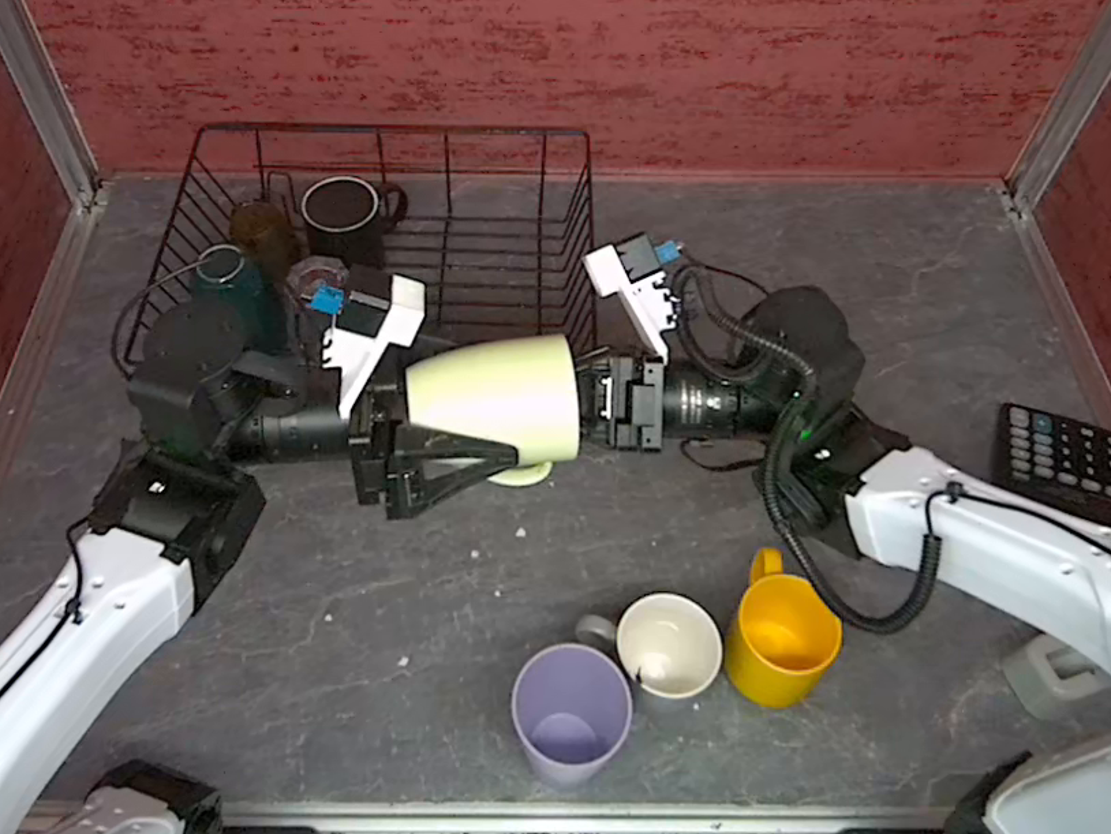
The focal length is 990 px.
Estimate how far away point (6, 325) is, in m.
1.102
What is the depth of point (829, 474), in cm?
63.7
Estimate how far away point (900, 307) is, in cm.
112.8
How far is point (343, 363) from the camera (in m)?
0.612
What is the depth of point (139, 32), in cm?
110.6
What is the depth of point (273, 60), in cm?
112.7
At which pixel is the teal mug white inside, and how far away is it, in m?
(224, 277), 0.957 m
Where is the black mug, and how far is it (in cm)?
(347, 216), 104.3 cm
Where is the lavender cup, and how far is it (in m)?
(571, 710), 0.831 m
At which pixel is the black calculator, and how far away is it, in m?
(1083, 464), 0.973 m
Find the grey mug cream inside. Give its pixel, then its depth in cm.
(673, 642), 85.9 cm
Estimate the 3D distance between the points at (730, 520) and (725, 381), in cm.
32.8
